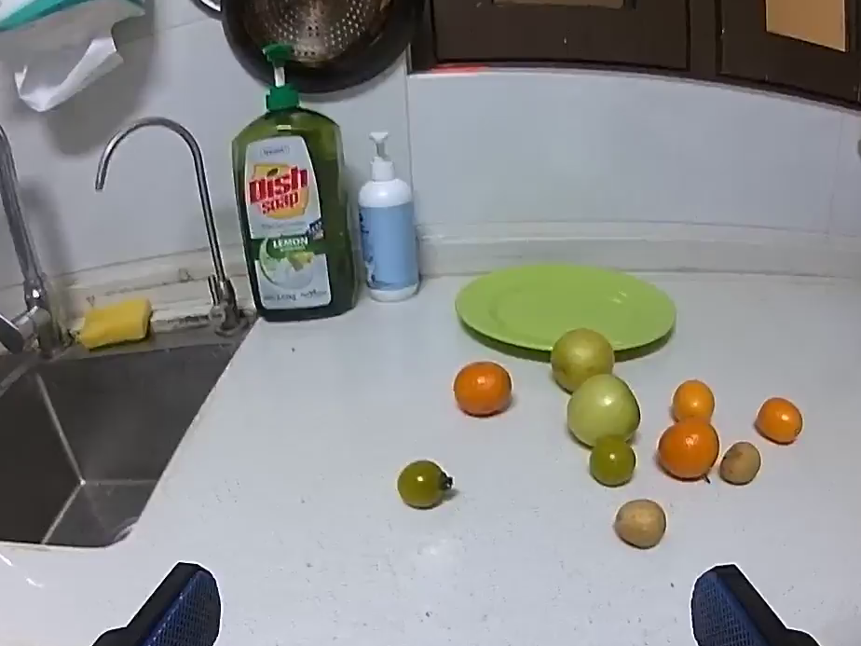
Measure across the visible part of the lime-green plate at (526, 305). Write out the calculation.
Physical size: about 22.3 cm
Edges: (456, 308), (674, 308)
Size in the image = 674 - 456 = 218 px
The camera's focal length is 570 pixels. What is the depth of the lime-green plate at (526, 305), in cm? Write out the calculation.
Distance from the camera = focal length * physical size / size in the image = 570 * 22.3 / 218 = 58.3 cm
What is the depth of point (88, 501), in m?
0.680
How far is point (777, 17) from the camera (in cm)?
58.0
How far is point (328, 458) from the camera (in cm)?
39.3
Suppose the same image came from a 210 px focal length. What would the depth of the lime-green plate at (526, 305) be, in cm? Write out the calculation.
Distance from the camera = focal length * physical size / size in the image = 210 * 22.3 / 218 = 21.5 cm
